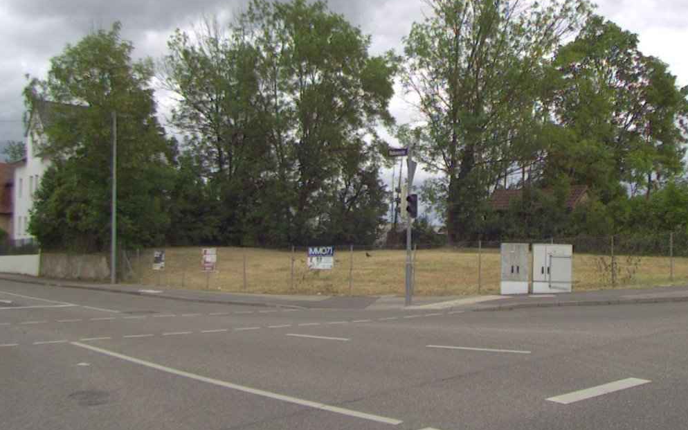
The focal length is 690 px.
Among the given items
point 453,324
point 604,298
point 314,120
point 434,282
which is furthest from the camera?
point 314,120

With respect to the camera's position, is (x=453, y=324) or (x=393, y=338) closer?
(x=393, y=338)

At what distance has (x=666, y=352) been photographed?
27.8ft

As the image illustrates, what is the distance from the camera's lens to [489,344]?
938 centimetres

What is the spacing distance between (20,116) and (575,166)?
31685 mm

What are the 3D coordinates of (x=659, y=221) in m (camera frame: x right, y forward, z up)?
(16.21, 34.31, -0.35)

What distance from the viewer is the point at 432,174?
1460 inches

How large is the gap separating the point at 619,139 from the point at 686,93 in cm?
624

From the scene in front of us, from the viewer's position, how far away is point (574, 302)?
16653mm

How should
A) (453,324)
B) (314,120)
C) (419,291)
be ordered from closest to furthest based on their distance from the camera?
1. (453,324)
2. (419,291)
3. (314,120)

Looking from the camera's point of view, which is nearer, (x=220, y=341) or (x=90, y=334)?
(x=220, y=341)

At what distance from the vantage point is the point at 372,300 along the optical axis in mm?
19137

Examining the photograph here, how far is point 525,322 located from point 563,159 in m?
28.5

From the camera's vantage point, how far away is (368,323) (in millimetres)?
12891

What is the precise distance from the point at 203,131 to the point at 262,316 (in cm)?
3383

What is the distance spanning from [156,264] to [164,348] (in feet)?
72.8

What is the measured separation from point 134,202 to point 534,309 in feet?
83.0

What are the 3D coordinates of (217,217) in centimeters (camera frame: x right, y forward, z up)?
(-819, 4549, -15)

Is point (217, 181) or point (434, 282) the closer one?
point (434, 282)

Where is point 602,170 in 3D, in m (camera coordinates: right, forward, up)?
(15.42, 40.07, 2.56)

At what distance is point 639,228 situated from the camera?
35.3m

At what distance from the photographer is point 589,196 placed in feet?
123

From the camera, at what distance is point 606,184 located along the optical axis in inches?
1659
